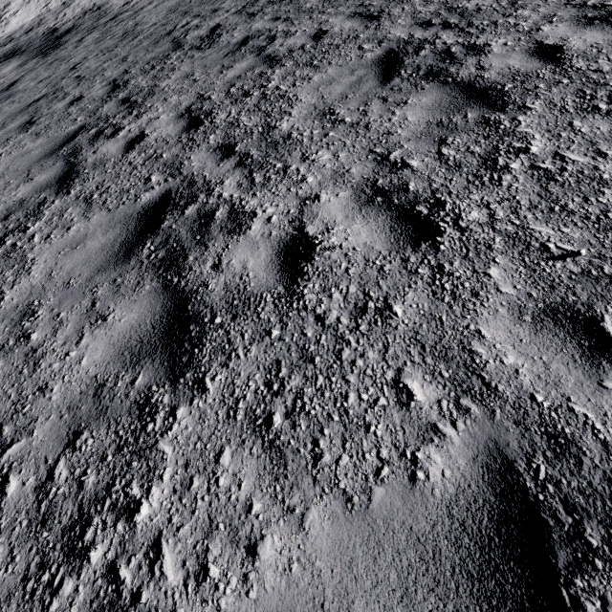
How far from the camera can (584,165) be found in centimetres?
255

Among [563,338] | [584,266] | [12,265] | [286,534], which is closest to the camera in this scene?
[286,534]

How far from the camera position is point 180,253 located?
3.02m

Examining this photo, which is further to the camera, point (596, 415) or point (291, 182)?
point (291, 182)

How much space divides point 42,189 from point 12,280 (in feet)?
6.81

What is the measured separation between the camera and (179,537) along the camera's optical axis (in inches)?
64.5

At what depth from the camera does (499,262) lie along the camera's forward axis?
2193mm

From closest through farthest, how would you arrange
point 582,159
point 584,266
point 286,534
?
point 286,534
point 584,266
point 582,159

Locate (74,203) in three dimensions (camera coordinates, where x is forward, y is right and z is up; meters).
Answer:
(4.16, -3.15, 1.40)

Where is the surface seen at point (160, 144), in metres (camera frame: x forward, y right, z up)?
(4.64, -2.21, 2.44)

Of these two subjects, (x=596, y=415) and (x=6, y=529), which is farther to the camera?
(x=6, y=529)

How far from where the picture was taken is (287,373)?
2.05 meters

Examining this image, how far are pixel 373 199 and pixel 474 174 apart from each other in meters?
0.92

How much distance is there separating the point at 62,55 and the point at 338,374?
1589cm

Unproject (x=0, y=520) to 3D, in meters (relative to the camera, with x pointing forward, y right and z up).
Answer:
(1.90, -1.90, -1.34)

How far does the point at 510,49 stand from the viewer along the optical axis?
3.96 metres

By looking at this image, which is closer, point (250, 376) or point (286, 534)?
point (286, 534)

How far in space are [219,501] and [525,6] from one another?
7.38 metres

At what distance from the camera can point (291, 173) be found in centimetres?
342

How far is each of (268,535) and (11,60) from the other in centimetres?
2043

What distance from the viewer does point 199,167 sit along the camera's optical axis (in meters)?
3.95

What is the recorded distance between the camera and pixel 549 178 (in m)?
2.55

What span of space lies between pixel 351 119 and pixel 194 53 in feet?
19.5
